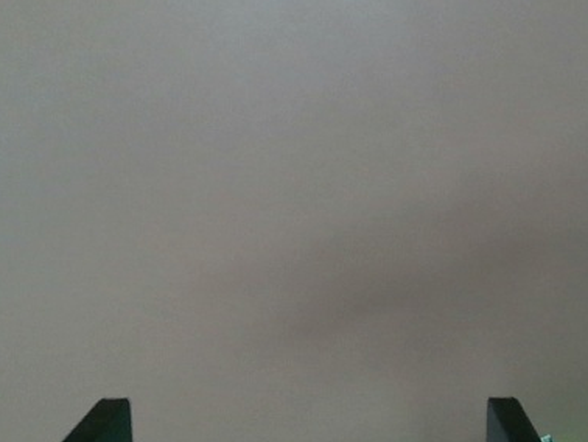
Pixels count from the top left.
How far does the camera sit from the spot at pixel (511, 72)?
0.592 m
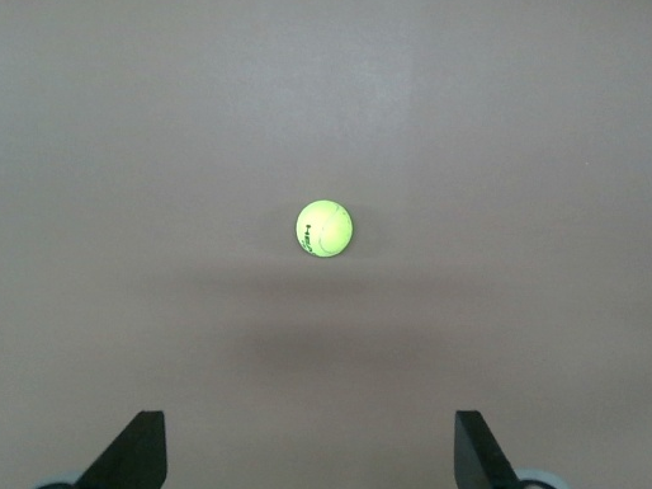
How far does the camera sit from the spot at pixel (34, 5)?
0.578 m
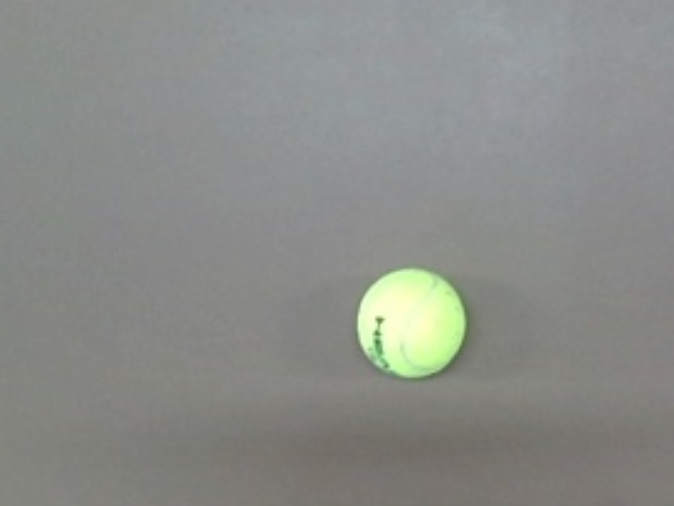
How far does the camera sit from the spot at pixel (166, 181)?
0.635 m
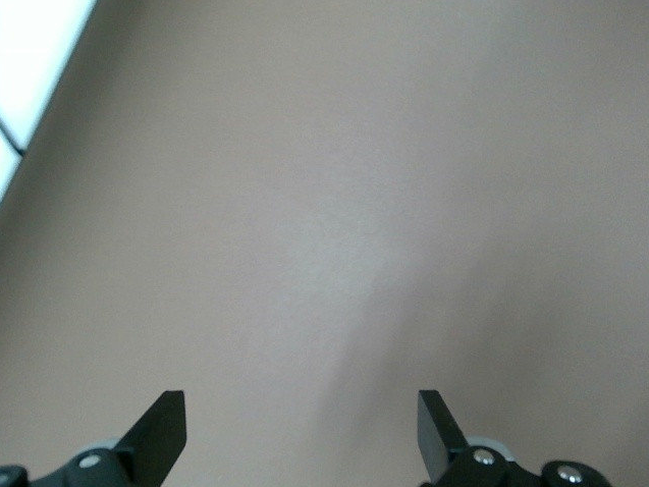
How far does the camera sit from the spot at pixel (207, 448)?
0.359 m
